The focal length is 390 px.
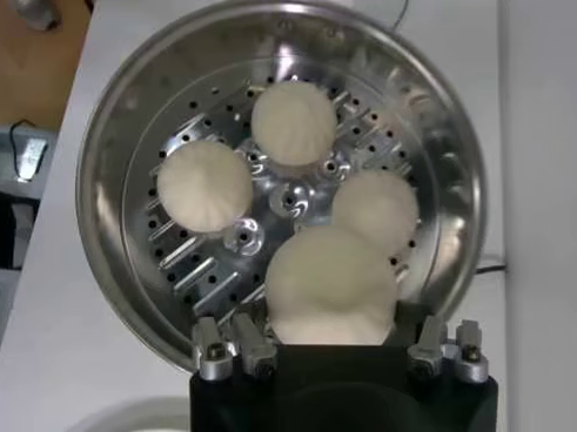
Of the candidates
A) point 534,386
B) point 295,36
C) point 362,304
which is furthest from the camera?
point 534,386

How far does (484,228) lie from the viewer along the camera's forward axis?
277 millimetres

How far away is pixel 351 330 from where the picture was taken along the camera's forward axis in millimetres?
216

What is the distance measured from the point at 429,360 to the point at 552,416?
37.8 centimetres

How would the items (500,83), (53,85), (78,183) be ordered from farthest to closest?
1. (53,85)
2. (500,83)
3. (78,183)

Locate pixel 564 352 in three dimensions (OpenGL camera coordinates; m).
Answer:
(0.295, -0.146, -0.389)

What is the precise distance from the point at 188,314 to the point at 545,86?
51.0 cm

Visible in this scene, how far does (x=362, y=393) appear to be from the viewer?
0.428 ft

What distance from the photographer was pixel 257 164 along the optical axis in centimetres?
35.5

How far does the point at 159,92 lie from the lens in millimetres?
338

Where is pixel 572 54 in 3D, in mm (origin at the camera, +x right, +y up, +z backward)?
(340, 193, -436)

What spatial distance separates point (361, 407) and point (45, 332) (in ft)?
1.445

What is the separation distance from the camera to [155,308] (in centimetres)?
31.3

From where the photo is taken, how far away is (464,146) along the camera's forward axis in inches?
11.45

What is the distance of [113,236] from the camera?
307mm

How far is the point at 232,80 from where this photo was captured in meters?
0.370

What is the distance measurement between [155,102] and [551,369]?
19.32 inches

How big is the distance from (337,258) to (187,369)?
0.117m

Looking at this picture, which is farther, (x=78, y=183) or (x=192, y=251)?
(x=192, y=251)

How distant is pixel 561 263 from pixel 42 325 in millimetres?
586

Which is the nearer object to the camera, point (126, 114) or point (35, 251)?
point (126, 114)

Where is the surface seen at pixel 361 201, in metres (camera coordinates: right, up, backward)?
(0.060, 0.012, -0.310)
